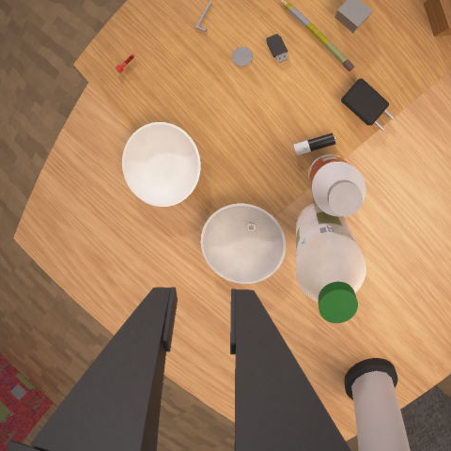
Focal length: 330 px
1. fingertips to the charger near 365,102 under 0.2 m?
no
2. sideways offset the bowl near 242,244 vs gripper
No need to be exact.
right 0.02 m
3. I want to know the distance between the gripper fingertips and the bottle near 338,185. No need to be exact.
0.19 m
